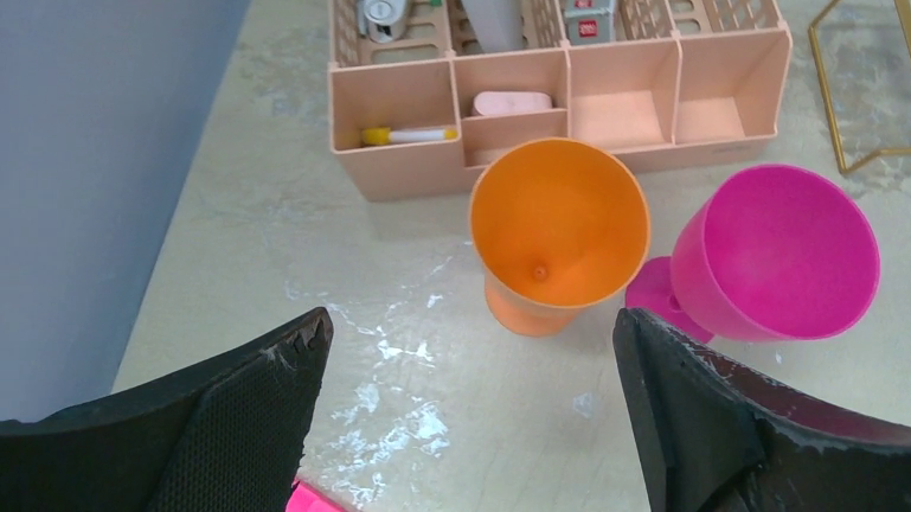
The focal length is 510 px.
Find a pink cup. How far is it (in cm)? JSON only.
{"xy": [769, 277], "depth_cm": 29.2}
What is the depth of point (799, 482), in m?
0.067
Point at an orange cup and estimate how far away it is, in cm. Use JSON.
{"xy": [559, 209], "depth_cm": 29.7}
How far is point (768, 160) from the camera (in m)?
0.429
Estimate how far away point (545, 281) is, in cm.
33.6
